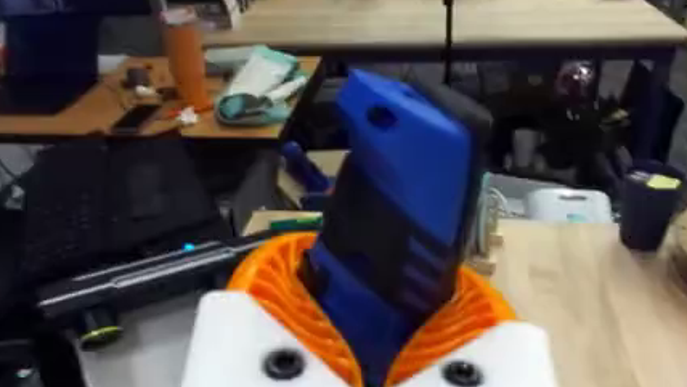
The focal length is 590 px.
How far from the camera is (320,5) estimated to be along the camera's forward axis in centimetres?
284.2

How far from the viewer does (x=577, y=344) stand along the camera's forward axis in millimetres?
640

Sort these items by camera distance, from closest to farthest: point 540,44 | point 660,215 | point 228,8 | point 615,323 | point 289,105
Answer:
point 615,323 < point 660,215 < point 289,105 < point 540,44 < point 228,8

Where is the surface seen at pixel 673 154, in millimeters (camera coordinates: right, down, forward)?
(1594, -186, 2810)

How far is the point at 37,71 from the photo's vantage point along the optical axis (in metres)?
2.017

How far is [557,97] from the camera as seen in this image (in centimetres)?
270.3

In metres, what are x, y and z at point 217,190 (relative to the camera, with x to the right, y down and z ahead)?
(-0.350, -0.008, 1.645)

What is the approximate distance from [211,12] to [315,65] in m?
0.807

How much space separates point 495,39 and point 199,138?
3.967ft

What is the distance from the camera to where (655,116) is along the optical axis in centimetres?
220.1

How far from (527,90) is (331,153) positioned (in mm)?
1693

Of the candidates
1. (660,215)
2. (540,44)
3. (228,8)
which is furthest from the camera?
(228,8)

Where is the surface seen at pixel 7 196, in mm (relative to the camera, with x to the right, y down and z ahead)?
(-1554, 16, 2747)

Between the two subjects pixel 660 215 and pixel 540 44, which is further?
pixel 540 44

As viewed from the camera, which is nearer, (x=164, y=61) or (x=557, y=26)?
(x=164, y=61)

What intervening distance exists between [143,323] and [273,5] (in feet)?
9.153

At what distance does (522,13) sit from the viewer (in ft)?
8.138

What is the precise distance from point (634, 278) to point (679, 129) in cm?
274.6

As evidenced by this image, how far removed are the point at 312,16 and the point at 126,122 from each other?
1.292 m

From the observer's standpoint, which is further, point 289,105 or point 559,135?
point 559,135

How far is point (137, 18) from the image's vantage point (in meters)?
2.060

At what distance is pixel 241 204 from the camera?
1660 mm

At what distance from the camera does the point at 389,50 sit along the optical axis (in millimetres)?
2236
